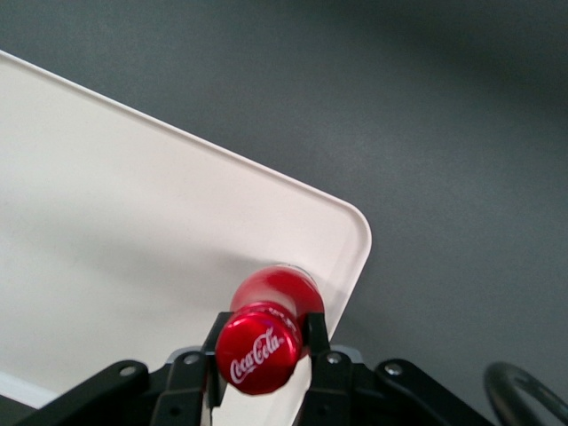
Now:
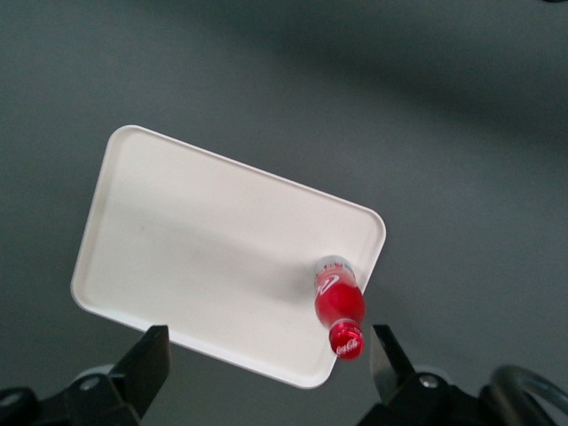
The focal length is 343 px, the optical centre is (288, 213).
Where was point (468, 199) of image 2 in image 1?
[487, 198]
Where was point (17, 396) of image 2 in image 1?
on the gripper
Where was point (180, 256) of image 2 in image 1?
[53, 261]
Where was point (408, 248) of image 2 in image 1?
[402, 265]
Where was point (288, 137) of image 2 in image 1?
[235, 88]
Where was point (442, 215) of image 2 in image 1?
[451, 219]
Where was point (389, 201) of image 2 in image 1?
[376, 193]
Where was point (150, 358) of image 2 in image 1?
on the gripper
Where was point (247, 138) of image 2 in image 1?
[172, 86]
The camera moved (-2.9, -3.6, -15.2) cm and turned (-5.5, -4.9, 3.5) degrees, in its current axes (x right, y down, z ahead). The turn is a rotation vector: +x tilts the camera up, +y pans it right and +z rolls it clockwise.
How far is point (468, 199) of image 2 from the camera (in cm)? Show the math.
In image 1: (487, 198)
Lens distortion: small
With the camera's turn undone = (487, 198) rotated by (5.5, 4.9, -3.5) degrees = (528, 149)
Parallax in x = 528 - 468 = 60 px
Pixels from centre = 528 - 288 = 240 px
Depth = (focal length * move right - pixels from centre * move ahead) / parallax = (343 * (-2.9) - 240 * (-15.2)) / 60 = (-994.7 - (-3648)) / 60 = 2653.3 / 60 = 44.2 cm
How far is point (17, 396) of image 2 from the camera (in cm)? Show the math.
In image 1: it moves with the camera, so can't triangulate
Depth by eye ≈ 9.4 cm
